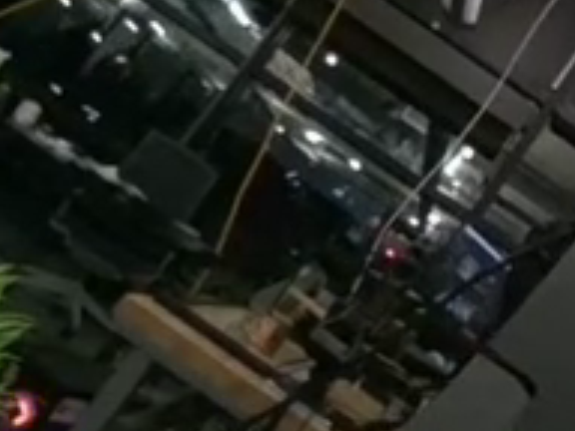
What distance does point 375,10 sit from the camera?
4.435 m

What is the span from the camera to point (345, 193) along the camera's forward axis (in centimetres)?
439.8

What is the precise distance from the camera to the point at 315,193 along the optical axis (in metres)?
4.409

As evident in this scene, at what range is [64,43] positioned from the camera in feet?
14.937

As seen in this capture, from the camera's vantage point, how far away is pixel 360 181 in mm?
4398

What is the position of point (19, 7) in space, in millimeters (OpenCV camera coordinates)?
(-1124, -919, 4572)

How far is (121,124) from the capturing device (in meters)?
4.500

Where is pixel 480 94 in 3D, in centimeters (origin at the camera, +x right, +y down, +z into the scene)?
(87.1, -54.7, 434.3)

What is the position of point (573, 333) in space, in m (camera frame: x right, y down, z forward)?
(0.023, 0.010, 0.076)

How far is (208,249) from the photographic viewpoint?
4416 mm

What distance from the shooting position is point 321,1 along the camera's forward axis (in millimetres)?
4478

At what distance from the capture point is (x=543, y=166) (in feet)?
13.954
